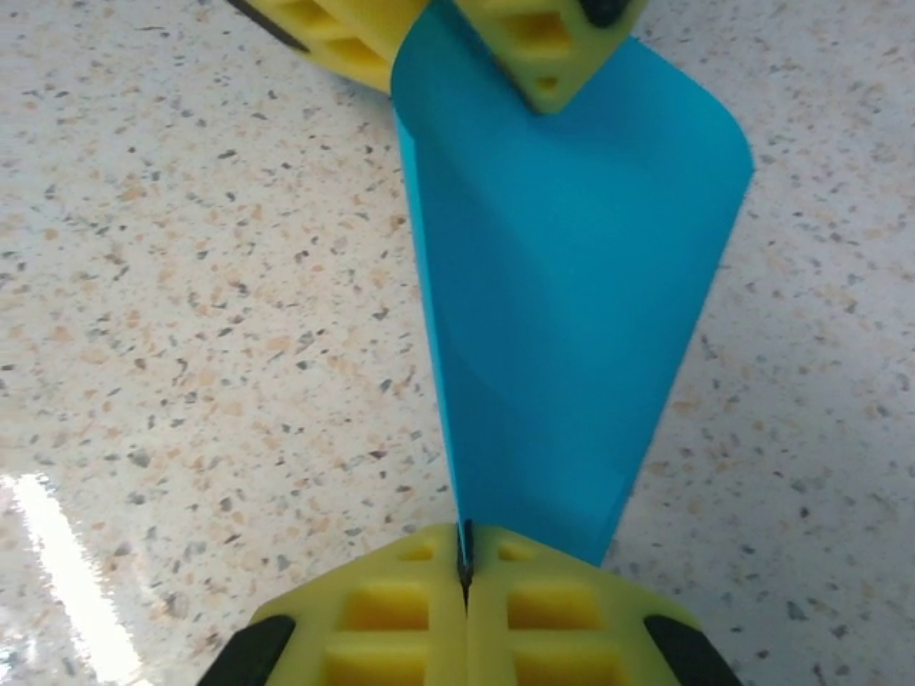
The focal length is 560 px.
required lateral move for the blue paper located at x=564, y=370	right
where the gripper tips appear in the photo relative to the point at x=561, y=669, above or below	above
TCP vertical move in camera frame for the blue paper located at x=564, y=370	up
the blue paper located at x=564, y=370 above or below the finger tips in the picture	above
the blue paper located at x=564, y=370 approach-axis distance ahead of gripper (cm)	4.1
